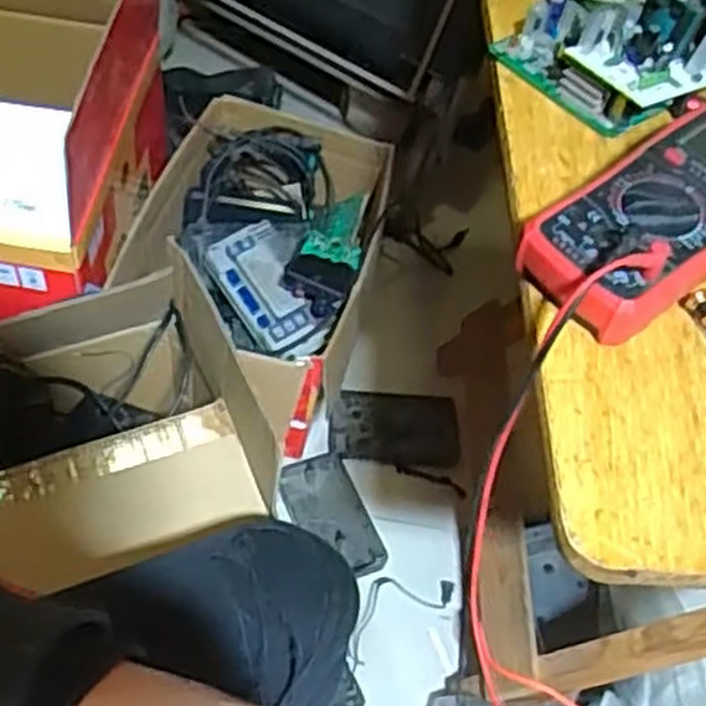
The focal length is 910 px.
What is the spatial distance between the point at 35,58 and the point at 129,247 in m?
0.278

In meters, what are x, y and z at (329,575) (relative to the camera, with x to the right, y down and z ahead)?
(-0.016, 0.149, 0.603)

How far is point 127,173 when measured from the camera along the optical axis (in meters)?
1.080

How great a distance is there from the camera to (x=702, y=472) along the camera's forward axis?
1.597 ft

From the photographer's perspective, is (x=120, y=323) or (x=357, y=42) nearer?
(x=120, y=323)

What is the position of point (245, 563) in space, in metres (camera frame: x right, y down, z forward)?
(-0.071, 0.138, 0.584)

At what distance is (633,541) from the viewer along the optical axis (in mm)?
455

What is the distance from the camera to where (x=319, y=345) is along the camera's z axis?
3.351 feet

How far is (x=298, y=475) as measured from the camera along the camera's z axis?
1.068 meters

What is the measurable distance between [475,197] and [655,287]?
84.4 cm

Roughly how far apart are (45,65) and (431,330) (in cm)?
59.5

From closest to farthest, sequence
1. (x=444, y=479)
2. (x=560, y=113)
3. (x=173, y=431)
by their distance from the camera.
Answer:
(x=560, y=113) → (x=173, y=431) → (x=444, y=479)

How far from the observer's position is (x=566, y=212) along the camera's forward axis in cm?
53.8

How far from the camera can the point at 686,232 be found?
20.90 inches

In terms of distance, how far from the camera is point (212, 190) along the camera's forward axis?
1.156m

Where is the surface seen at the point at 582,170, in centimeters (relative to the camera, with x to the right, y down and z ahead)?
(15.4, -12.2, 62.5)

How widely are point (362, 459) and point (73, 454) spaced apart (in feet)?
1.482

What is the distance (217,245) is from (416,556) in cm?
42.2

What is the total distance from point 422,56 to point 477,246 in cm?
31.3

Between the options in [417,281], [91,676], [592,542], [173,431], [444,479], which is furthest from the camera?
[417,281]

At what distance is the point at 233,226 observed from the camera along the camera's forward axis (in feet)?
3.572

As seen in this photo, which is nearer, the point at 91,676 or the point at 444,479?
the point at 91,676

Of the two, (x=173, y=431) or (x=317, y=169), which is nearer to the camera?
(x=173, y=431)
